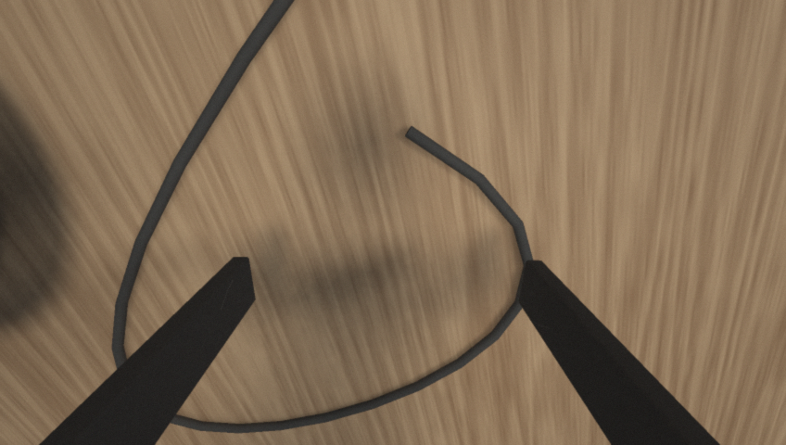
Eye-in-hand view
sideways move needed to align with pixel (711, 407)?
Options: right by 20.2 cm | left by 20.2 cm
right by 20.2 cm
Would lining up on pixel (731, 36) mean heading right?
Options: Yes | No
Yes
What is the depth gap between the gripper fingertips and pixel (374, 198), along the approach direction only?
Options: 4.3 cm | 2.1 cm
4.3 cm
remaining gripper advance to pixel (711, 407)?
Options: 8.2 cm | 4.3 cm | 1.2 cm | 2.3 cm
4.3 cm
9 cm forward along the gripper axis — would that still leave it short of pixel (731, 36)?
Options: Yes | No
No
